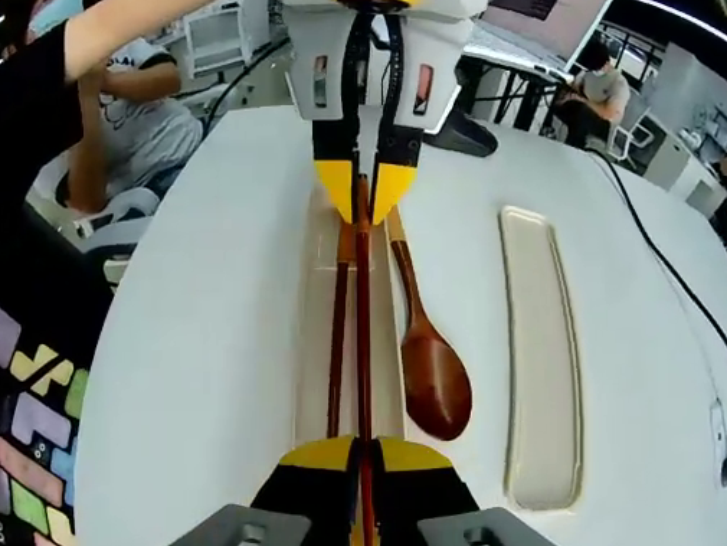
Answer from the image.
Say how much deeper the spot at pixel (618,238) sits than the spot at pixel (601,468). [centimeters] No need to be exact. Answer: 14 cm
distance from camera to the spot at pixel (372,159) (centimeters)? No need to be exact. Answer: 29 cm
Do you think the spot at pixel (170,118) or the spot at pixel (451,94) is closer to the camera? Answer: the spot at pixel (451,94)
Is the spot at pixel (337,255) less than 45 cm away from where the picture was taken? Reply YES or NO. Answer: YES
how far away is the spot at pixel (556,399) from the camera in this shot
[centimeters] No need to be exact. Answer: 15 cm
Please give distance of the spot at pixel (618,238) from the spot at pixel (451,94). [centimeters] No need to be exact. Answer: 29 cm
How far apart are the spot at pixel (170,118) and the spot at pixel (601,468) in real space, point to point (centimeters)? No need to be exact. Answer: 90 cm
